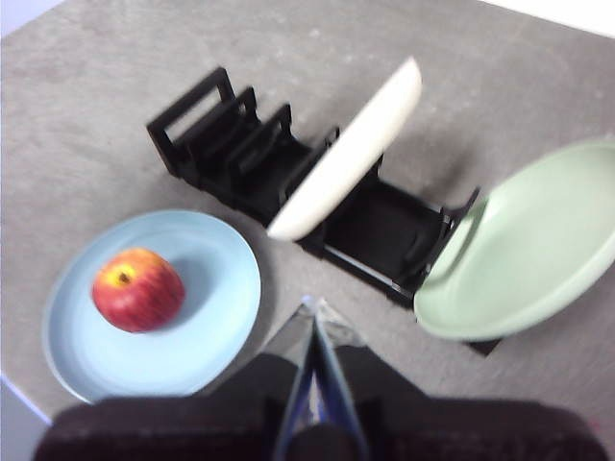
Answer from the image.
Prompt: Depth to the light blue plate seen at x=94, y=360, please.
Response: 39.5cm.

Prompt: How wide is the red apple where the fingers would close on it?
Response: 7.3cm.

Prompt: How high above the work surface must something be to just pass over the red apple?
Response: 6.9cm.

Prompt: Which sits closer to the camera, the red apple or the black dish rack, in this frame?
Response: The red apple.

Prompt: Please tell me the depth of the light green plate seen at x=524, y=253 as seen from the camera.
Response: 35.4cm.

